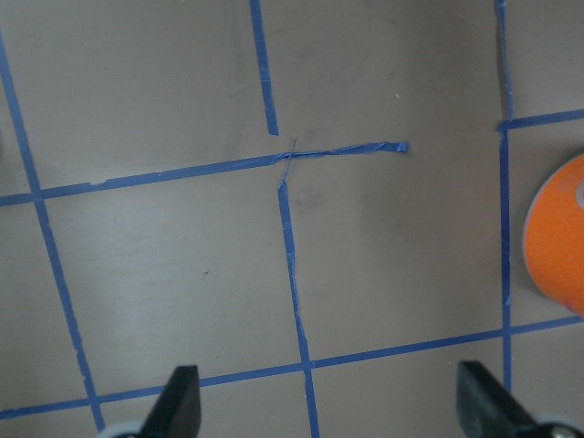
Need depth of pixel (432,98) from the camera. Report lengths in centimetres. 42.5
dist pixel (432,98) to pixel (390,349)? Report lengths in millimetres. 276
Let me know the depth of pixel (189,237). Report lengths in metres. 0.439
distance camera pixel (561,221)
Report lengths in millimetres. 401
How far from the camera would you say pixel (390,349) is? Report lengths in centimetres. 48.0
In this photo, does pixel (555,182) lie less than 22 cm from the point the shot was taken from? no
